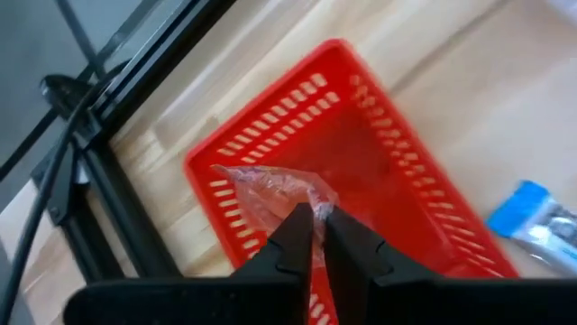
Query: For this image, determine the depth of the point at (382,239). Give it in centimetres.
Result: Somewhere near 7.6 centimetres.
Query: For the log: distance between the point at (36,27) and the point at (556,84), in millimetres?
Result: I'd say 2288 millimetres.
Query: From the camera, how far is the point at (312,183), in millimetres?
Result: That's 123 millimetres.
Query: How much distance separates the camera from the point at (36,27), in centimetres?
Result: About 163.7 centimetres from the camera.
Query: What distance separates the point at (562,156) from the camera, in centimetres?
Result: 15.5 centimetres or so.
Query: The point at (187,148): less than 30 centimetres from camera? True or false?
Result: true
